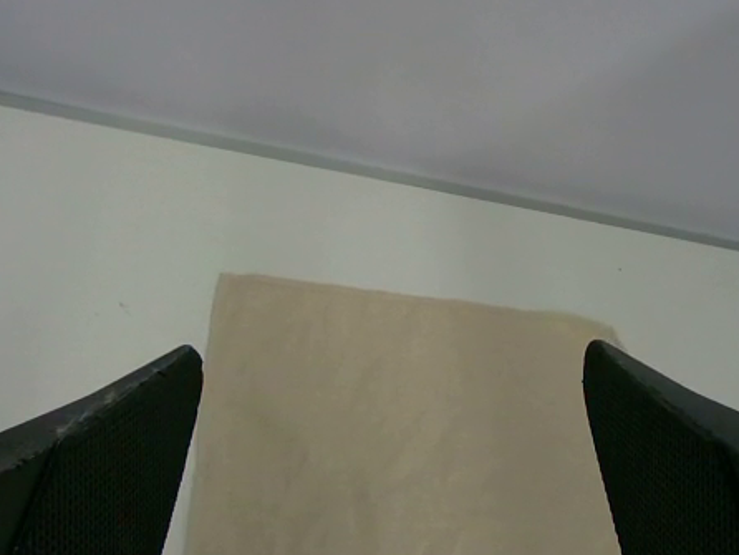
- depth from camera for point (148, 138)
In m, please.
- 0.734 m.
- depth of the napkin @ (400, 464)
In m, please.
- 0.622 m.
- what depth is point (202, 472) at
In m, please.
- 0.562 m.
